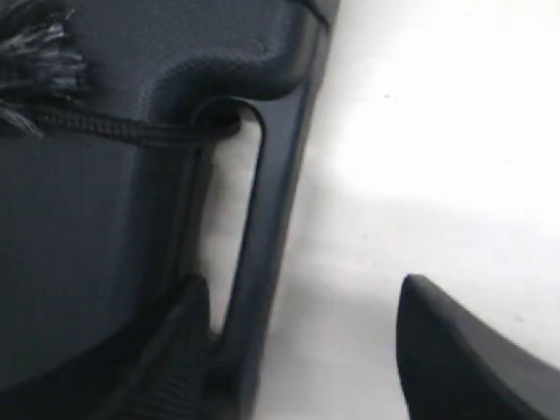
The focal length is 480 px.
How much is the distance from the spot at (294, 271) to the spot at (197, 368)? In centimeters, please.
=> 9.9 centimeters
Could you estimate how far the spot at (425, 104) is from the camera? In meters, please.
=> 0.185 meters
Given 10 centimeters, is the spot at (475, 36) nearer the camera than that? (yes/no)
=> no
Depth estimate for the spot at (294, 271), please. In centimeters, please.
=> 20.3 centimeters
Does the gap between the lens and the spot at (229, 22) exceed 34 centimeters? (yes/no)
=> no
